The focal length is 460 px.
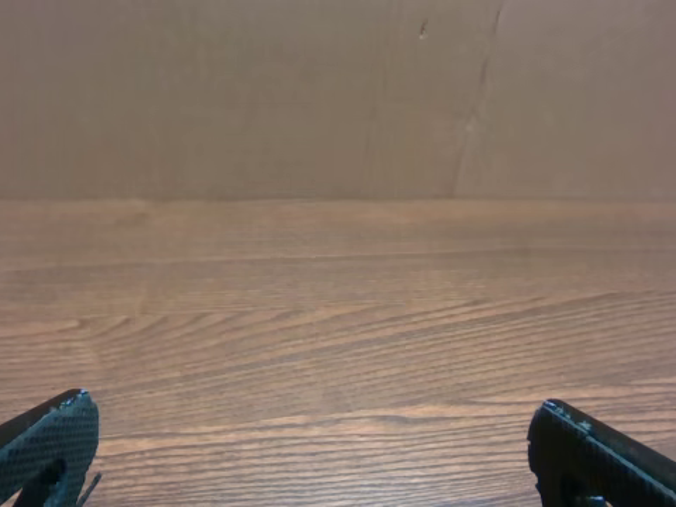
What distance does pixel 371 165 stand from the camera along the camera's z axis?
2.084 ft

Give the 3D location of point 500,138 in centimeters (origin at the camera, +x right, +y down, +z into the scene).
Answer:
(23.1, -16.4, 66.3)

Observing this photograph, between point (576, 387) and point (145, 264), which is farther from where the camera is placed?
point (145, 264)

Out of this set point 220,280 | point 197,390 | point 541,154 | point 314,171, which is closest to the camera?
point 197,390

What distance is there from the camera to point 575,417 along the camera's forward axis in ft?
0.275

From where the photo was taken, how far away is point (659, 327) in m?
0.452

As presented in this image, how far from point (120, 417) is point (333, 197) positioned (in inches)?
16.69

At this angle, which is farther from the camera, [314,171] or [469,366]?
[314,171]

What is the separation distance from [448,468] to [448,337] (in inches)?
5.27

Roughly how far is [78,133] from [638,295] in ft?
2.151

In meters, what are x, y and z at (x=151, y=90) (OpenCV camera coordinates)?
(-0.216, -0.188, 0.518)

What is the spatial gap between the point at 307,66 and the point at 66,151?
1.001ft

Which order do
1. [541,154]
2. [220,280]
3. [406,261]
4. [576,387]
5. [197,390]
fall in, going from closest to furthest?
1. [197,390]
2. [576,387]
3. [220,280]
4. [406,261]
5. [541,154]

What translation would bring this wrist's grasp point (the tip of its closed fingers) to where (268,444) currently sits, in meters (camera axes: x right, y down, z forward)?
(-0.039, 0.087, 0.192)

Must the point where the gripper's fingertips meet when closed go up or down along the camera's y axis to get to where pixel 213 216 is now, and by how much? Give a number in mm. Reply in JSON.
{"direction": "up", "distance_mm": 80}

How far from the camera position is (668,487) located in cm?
6.2

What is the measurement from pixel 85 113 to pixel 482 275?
485 mm

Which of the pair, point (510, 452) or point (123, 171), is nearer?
point (510, 452)

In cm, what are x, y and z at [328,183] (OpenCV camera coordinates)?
(-1.4, -9.6, 63.3)

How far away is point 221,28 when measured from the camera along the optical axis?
503mm

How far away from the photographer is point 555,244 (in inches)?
23.43

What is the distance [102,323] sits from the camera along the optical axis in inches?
14.42

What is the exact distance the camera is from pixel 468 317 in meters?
0.433

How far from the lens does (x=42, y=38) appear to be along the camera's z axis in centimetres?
46.5

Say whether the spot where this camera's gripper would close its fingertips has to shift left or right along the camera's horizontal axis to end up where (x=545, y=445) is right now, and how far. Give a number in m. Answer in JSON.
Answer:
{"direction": "right", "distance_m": 0.046}

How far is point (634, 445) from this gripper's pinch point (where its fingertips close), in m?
0.056

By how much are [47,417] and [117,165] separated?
54.3 cm
